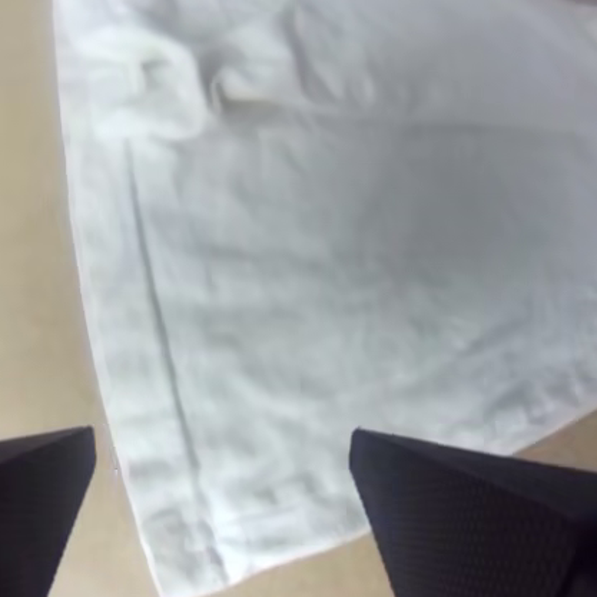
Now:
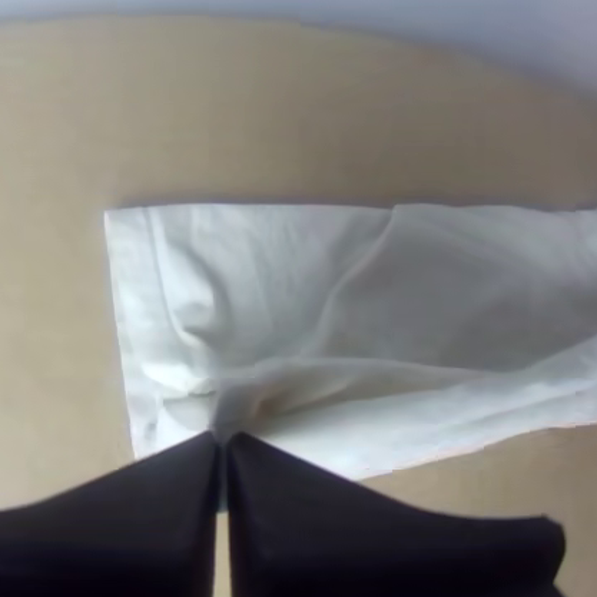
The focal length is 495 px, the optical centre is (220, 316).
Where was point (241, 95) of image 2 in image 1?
out of view
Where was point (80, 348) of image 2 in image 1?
[11, 41]
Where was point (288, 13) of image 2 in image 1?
out of view
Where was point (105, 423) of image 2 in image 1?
[28, 97]
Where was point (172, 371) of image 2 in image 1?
[104, 34]
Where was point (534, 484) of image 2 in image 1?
[569, 218]
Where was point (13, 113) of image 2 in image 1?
out of view
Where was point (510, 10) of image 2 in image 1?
out of view
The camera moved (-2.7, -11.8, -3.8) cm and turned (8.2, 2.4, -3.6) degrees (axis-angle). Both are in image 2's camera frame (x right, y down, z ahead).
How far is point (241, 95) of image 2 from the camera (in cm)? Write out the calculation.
In image 1: out of view, so can't triangulate
Estimated depth ≈ 32.6 cm
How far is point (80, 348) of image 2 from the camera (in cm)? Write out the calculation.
In image 1: (11, 41)
Lens distortion: too large to triangulate
Estimated depth ≈ 23.4 cm
